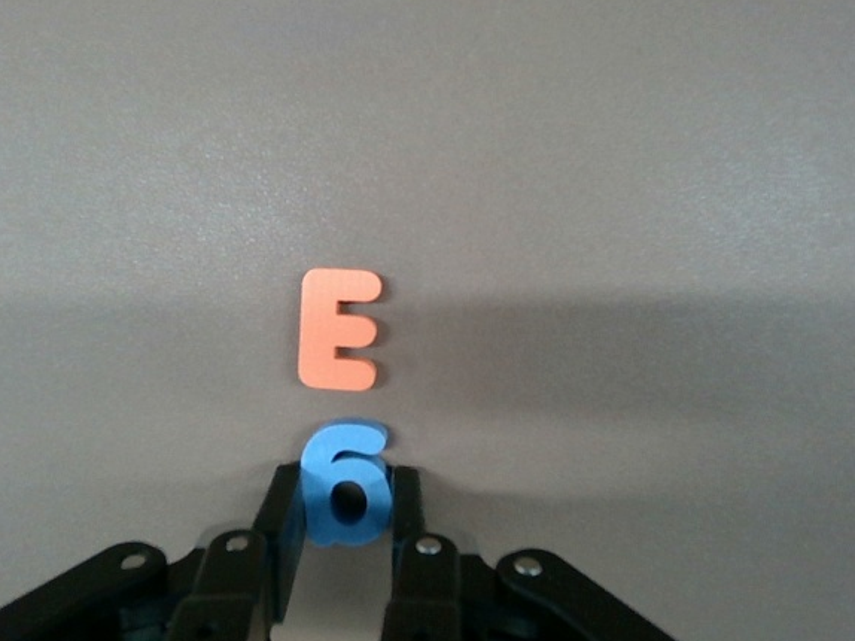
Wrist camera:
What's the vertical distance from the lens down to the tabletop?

15.7 cm

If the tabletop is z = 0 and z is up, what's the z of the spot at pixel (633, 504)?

0.0 cm

